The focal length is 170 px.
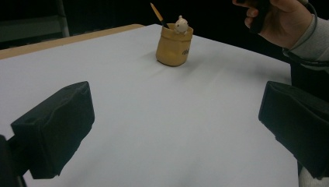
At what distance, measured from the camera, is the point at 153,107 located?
26.3 centimetres

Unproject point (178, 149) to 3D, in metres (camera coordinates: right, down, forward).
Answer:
(0.017, 0.068, 0.206)

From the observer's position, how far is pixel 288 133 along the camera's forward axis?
0.233 ft

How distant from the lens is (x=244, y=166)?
0.647 ft

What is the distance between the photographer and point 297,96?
68 mm

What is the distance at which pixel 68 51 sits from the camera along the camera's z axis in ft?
1.279

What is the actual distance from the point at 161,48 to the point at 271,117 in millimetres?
325

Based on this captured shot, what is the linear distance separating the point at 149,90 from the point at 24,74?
0.218 meters

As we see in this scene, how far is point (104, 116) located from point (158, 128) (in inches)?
2.97

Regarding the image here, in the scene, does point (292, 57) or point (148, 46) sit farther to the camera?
point (148, 46)

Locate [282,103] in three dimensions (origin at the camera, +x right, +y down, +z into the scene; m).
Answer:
(0.051, 0.005, 0.073)

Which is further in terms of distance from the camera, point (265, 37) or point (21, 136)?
point (265, 37)

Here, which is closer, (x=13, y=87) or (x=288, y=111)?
(x=288, y=111)

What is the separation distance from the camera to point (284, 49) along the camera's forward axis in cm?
36.8

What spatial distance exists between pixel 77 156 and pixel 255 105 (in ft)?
0.956

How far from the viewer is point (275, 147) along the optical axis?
0.748ft

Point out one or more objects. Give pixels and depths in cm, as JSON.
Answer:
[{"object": "cup", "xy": [173, 48], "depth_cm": 36.9}]

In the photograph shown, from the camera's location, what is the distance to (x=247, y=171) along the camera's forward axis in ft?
0.630
